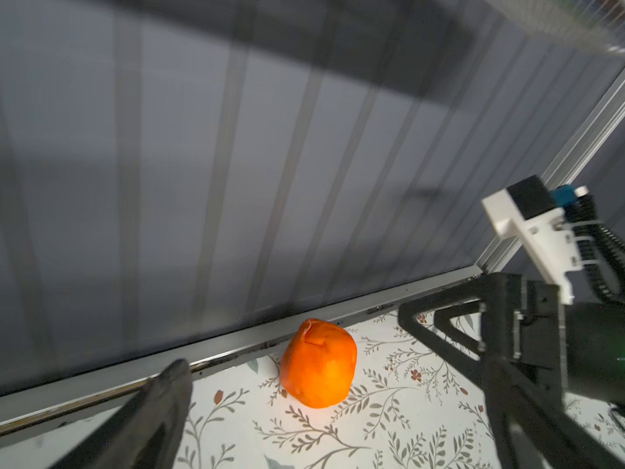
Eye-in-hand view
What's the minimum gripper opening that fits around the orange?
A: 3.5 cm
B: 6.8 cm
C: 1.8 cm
B
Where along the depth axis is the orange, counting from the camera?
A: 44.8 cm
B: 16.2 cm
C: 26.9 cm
C
